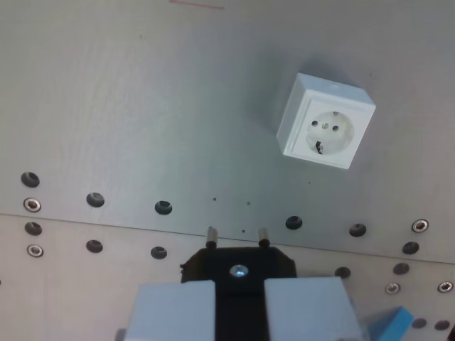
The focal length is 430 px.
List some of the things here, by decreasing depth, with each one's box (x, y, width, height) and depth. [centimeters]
1. blue plastic object: [368, 307, 46, 34], 52.6 cm
2. white power socket: [277, 73, 99, 96], 37.3 cm

